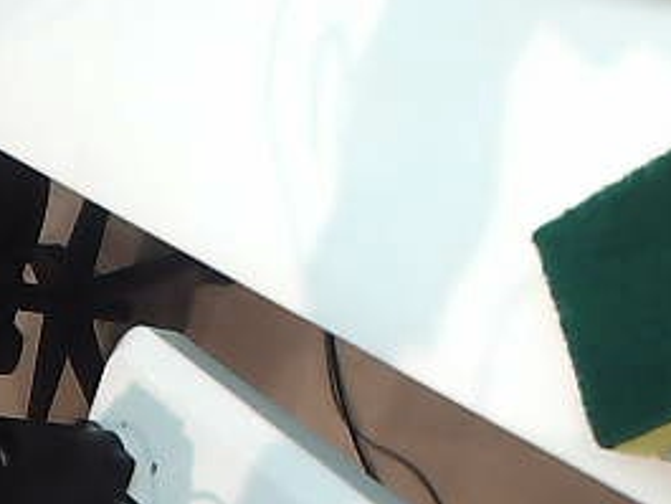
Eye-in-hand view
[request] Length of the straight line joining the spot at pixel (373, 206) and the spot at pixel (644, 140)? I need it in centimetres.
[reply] 12.4
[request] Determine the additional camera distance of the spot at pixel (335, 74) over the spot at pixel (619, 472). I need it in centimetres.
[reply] 14.5
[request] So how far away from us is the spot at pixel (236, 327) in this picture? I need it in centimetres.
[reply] 191.8
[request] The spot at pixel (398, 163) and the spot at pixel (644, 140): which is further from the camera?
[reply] spot at pixel (398, 163)
